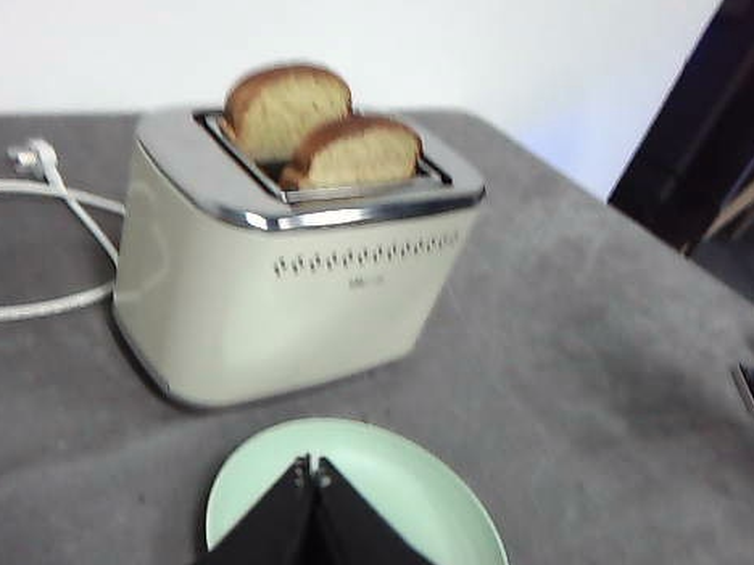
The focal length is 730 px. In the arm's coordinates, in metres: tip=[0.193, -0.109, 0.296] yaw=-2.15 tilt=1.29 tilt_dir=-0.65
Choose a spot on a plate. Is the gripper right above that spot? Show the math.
Plate: pixel (429, 511)
Spot straight below the gripper: below the image
Offset right in the image: about 0.156 m
Offset up in the image: about 0.245 m
Image right, in the arm's axes = (cos(yaw), sin(yaw)) = (cos(-2.15), sin(-2.15)) = (-0.547, -0.837)
Image up, in the arm's axes = (-sin(yaw), cos(yaw)) = (0.837, -0.547)
Move = offset right * image right + offset up * image up = 0.156 * (-0.547, -0.837) + 0.245 * (0.837, -0.547) = (0.120, -0.265) m
New position = tip + move = (0.193, -0.109) + (0.120, -0.265) = (0.313, -0.374) m
Length of the move = sqrt(0.120^2 + (-0.265)^2) = 0.291 m
Lined up (within 0.02 m)? 0.291 >= 0.02, so no
